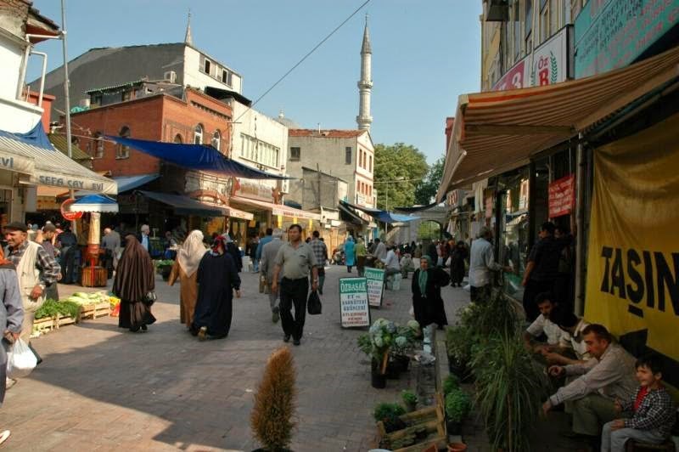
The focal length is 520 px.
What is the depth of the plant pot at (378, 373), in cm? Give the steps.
Endpoints: (375, 359), (375, 388)
Actual span ≈ 34.1 cm
Span in pixels = 388 - 359 = 29 px
Depth = focal length × actual span / span in pixels = 520 × 34.1 / 29 = 611.4 cm
